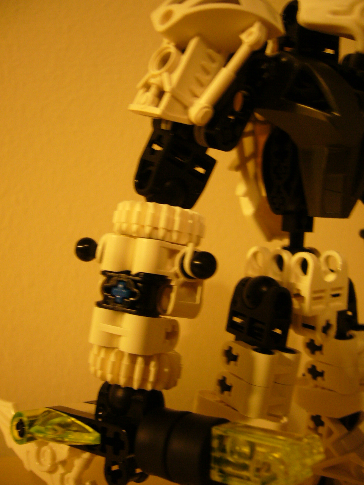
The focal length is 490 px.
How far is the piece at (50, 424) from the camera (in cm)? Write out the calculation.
Edge pixels: (10, 432), (99, 434)
Actual span ≈ 2.2 cm
Apparent span = √((99 - 10)² + (434 - 432)²) = 89 px
Distance = focal length · actual span / apparent span = 490 · 2.2 / 89 = 12.1 cm
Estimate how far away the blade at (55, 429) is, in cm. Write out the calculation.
Edge pixels: (11, 432), (100, 434)
Actual span ≈ 2.2 cm
Apparent span = √((100 - 11)² + (434 - 432)²) = 89 px
Distance = focal length · actual span / apparent span = 490 · 2.2 / 89 = 12.1 cm
